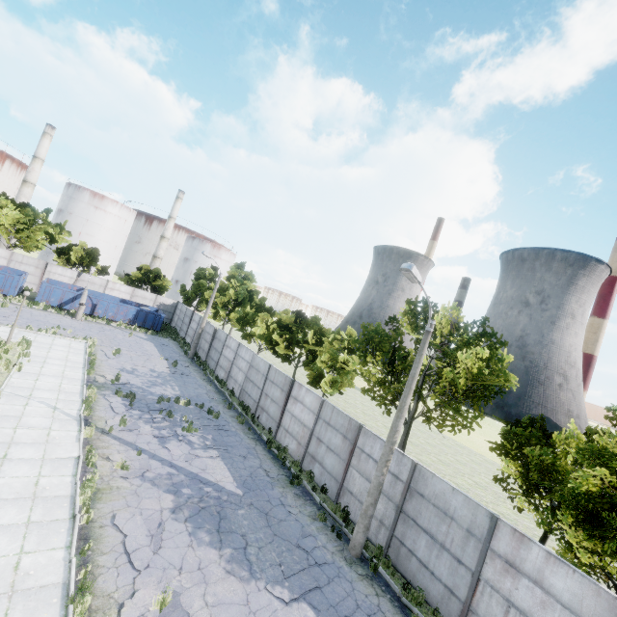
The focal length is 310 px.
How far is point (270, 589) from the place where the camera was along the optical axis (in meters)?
8.60

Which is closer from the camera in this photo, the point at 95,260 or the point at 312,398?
the point at 312,398

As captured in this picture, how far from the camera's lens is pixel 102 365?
20.6 metres

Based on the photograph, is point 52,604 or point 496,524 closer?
point 52,604

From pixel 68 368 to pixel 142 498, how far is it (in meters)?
12.2

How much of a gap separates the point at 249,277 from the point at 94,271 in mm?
21530

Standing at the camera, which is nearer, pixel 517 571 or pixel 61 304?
pixel 517 571

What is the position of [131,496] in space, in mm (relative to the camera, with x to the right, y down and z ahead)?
(-5864, 6248, 10227)

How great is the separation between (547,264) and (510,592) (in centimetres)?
8883

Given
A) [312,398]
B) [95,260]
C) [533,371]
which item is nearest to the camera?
[312,398]

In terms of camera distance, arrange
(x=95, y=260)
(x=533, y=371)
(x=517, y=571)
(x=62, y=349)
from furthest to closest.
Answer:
1. (x=533, y=371)
2. (x=95, y=260)
3. (x=62, y=349)
4. (x=517, y=571)

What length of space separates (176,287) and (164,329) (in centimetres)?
3826

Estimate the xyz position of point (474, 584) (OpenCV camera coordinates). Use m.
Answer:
(4.99, 8.29, 9.26)

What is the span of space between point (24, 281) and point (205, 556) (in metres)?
36.5

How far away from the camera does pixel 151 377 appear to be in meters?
21.6

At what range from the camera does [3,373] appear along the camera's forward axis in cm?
1518

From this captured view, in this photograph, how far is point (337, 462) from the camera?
47.6ft

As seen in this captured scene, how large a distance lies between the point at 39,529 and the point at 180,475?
4.66 m

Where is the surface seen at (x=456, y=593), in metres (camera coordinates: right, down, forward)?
(4.60, 8.85, 9.59)

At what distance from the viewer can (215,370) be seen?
91.8 feet

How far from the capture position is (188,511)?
10.5 m

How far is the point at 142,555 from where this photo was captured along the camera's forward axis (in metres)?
8.27

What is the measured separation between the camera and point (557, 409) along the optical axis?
2689 inches
